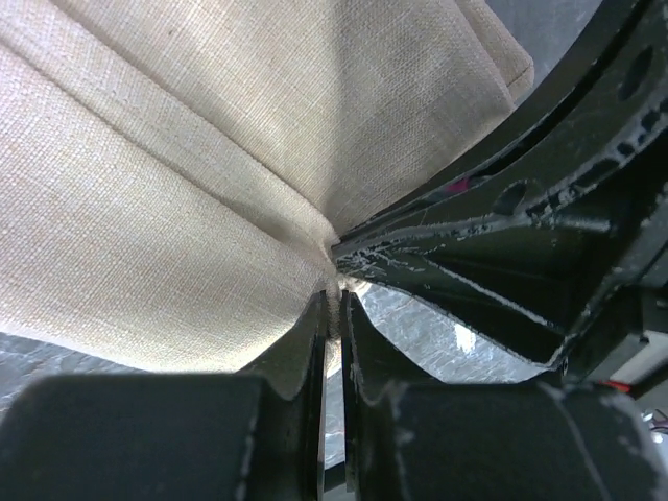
Query: Camera distance of the spot at (60,49)?
Result: About 10.1 cm
Query: Need depth of the spot at (385,430) from the camera.
Result: About 4.1 cm
Query: does the spot at (388,359) exceed 13 cm in distance from the camera
Result: No
Query: Do you think the spot at (376,355) or the spot at (72,182) is closer to the camera?
Result: The spot at (376,355)
Query: From the camera's point of view, is the spot at (224,148) more than 6 cm away?
Result: Yes
Query: What is the distance between the camera and the spot at (66,302)?
Result: About 12.6 cm
Query: how far apart the spot at (60,49) and the spot at (72,182)
Result: About 3.4 cm
